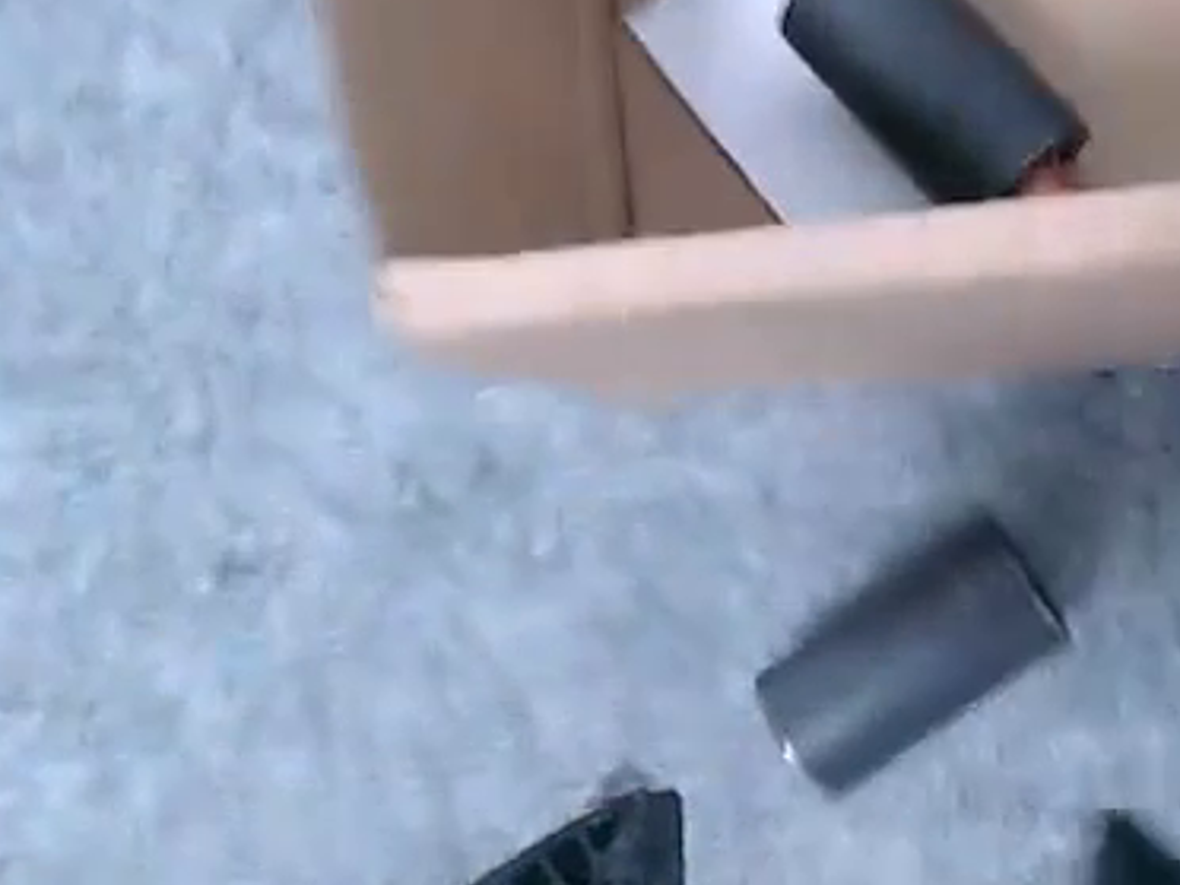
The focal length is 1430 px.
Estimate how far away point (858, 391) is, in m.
0.18
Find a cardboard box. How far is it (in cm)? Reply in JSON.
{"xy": [1092, 274], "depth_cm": 10.9}
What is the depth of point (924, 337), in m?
0.14
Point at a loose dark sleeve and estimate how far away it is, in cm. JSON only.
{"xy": [908, 655], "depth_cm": 16.1}
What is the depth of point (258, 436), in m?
0.20
